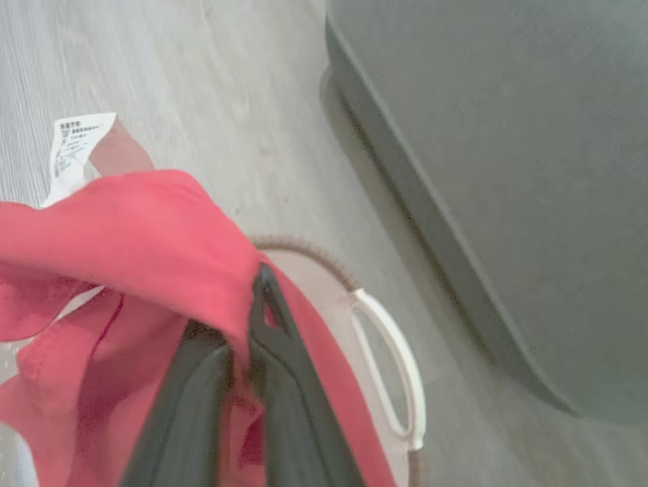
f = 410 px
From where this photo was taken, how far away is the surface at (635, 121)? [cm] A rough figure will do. 29 cm.
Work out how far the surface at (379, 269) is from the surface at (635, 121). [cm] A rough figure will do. 29 cm.
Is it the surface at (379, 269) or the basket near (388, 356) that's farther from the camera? The surface at (379, 269).
